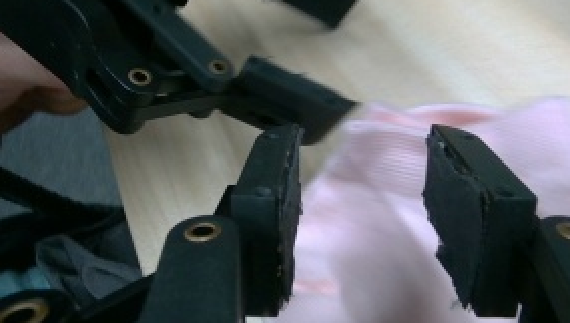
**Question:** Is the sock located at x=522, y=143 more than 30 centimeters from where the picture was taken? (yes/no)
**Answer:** no

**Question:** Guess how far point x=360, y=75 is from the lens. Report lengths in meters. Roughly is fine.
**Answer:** I'd estimate 0.18 meters.

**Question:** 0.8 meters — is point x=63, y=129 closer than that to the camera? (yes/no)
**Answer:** no

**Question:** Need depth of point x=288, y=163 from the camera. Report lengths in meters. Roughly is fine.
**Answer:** Estimated at 0.08 meters.

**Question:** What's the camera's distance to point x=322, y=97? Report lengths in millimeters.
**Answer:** 137 millimeters, roughly.

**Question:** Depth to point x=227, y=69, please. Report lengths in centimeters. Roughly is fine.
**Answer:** The depth is 13 centimeters.

